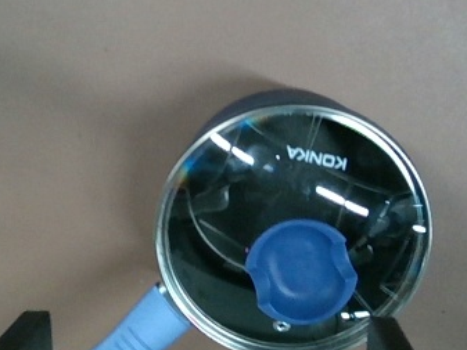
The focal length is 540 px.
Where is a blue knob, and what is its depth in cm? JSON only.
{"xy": [300, 269], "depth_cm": 28.9}
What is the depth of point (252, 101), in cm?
34.7
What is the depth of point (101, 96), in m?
0.394
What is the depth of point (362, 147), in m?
0.315
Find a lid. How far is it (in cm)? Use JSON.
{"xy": [293, 224], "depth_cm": 27.8}
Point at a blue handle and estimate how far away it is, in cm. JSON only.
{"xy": [154, 324], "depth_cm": 34.8}
